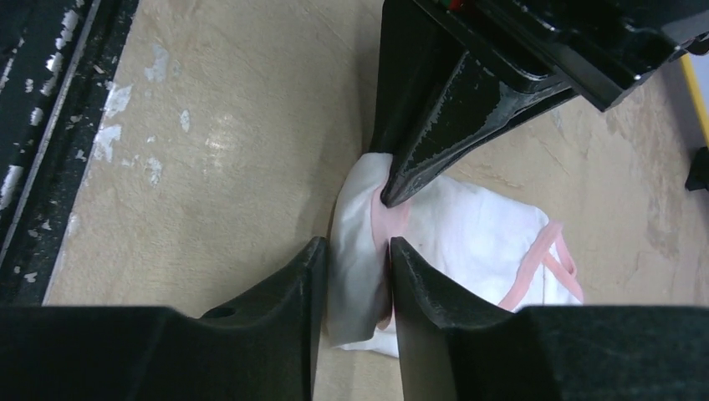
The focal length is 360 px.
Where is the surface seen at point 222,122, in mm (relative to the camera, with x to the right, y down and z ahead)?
(-52, -32, 137)

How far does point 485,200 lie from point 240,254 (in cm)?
13.1

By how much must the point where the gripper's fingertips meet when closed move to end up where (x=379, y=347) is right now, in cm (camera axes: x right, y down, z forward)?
(1.0, 4.8, 1.3)

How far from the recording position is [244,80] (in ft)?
0.466

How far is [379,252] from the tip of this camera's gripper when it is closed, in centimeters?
1.0

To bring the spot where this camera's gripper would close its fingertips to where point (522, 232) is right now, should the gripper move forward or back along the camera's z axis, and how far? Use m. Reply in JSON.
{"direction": "forward", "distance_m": 0.064}

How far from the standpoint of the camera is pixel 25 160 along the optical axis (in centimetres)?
10.4

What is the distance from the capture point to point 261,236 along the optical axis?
5.60 inches

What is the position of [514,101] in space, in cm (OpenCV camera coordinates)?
(4.1, -2.8, 9.6)

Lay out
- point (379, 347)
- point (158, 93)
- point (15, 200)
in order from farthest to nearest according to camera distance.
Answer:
1. point (379, 347)
2. point (158, 93)
3. point (15, 200)

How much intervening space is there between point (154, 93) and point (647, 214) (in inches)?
15.54

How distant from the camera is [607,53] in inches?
3.11

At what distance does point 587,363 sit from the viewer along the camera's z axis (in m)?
0.031

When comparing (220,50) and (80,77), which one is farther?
(220,50)

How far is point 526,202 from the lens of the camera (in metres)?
0.232

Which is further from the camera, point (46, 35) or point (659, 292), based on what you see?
point (659, 292)

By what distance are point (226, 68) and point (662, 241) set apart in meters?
0.405

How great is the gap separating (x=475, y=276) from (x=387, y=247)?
2.53 inches

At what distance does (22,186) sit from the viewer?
10.4 centimetres

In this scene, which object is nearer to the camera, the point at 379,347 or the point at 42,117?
the point at 42,117

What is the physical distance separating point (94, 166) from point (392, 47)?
0.104m

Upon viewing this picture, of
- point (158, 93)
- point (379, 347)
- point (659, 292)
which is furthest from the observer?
point (659, 292)

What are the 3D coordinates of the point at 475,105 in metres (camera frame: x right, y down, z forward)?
(0.033, -0.029, 0.104)

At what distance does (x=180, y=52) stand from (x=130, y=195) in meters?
0.054

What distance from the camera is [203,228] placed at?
0.431 feet

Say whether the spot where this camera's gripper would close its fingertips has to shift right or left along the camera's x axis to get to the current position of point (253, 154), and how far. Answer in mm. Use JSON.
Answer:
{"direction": "left", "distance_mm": 41}

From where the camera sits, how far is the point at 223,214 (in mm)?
135
